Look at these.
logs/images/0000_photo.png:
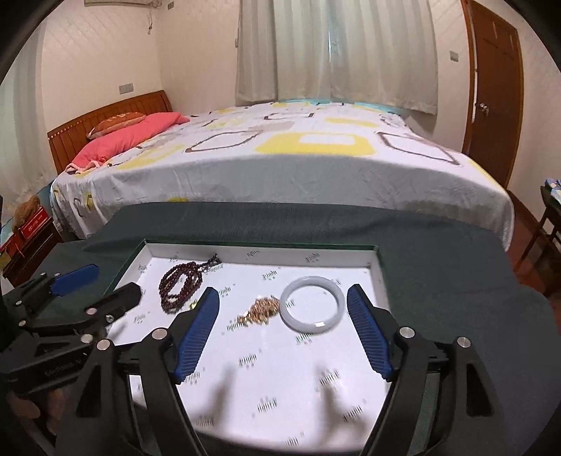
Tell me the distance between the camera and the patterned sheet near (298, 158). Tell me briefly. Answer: The patterned sheet near (298, 158) sits about 385mm away.
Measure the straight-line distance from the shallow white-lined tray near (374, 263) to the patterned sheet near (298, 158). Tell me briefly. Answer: ~245mm
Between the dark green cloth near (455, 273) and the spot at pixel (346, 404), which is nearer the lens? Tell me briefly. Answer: The spot at pixel (346, 404) is the nearer one.
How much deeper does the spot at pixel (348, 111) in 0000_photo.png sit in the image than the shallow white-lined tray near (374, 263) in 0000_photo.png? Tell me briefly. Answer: Just about 793mm.
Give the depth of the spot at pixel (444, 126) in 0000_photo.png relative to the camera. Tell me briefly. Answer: I'd say 1271mm.
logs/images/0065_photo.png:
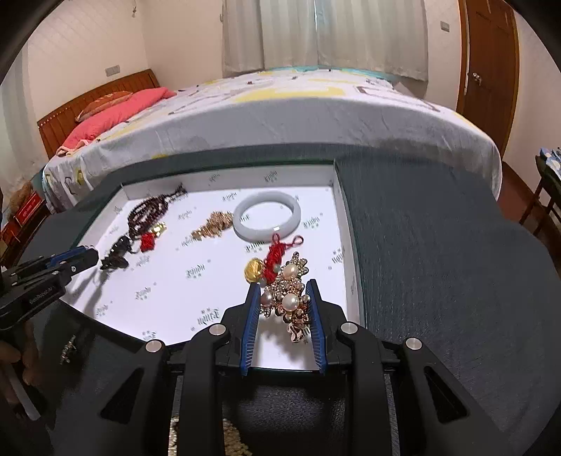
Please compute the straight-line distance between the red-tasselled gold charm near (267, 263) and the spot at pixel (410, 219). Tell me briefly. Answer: About 164mm apart.
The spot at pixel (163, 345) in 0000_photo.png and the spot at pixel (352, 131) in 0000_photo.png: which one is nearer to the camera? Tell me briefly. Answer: the spot at pixel (163, 345) in 0000_photo.png
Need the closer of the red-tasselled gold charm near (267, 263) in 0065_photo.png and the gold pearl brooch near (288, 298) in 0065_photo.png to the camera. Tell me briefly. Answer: The gold pearl brooch.
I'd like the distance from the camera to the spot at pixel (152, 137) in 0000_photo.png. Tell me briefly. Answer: Maybe 1082mm.
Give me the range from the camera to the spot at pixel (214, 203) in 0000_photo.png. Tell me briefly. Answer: That's 432mm.
